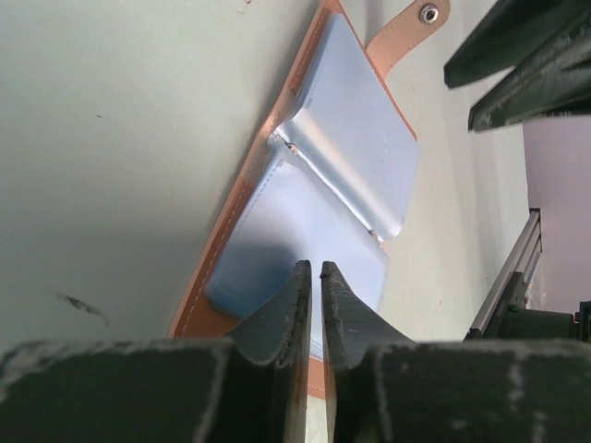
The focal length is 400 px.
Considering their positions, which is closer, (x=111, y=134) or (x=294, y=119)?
(x=111, y=134)

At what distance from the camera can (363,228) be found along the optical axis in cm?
18.7

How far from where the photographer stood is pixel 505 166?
462 millimetres

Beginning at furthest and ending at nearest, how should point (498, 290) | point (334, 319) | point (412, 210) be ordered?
point (498, 290), point (412, 210), point (334, 319)

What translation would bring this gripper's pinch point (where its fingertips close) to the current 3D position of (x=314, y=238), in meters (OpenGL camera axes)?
(0.000, 0.011, -0.009)

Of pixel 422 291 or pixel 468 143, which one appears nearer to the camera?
pixel 422 291

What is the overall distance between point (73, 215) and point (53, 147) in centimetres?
1.7

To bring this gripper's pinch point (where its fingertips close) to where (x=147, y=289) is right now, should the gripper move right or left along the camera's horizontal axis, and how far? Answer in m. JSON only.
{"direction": "left", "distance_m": 0.049}

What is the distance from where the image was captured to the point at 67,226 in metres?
0.099

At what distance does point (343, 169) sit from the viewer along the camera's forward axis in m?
0.169

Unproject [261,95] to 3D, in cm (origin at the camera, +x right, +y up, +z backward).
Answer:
(-1.2, 4.7, -15.0)

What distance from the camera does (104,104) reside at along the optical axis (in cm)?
10.6

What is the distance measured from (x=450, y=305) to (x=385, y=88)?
0.185 metres

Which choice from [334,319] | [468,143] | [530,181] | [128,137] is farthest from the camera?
[530,181]

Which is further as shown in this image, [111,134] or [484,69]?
[484,69]

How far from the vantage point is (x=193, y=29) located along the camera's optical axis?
0.127m

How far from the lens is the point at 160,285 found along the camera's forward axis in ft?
0.384

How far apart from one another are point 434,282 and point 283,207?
176mm

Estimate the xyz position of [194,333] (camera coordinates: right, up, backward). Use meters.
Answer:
(-0.031, -0.034, -0.123)

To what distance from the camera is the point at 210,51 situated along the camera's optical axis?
0.132 metres

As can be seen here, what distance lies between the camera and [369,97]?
0.186m

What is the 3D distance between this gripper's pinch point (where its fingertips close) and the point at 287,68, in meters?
0.082

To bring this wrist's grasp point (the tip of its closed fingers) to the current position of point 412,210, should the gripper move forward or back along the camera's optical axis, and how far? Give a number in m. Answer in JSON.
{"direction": "forward", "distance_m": 0.103}

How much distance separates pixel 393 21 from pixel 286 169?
118 mm

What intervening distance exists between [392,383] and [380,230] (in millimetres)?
172

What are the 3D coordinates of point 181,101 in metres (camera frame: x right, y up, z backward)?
(-0.035, 0.037, -0.123)

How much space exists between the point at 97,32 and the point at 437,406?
4.57 inches
